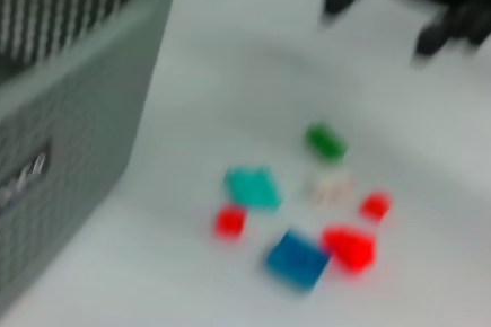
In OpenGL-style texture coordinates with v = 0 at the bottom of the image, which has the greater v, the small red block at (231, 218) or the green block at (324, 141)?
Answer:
the green block
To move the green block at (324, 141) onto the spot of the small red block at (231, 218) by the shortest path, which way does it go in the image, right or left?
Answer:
left
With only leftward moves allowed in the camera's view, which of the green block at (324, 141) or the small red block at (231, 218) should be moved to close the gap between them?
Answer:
the green block
